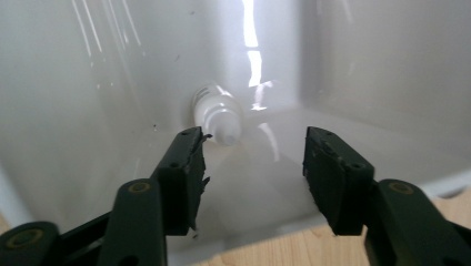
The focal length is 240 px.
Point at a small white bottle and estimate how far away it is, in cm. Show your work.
Location: (217, 108)
Endpoints: (194, 115), (241, 115)
Size in the image = 241 - 194 = 47 px
Actual size ≈ 3.4 cm
Depth = focal length × actual size / size in the image = 240 × 3.4 / 47 = 17.4 cm
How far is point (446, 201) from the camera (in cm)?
27.6
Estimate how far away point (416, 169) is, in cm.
10.3
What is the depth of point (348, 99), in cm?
18.4
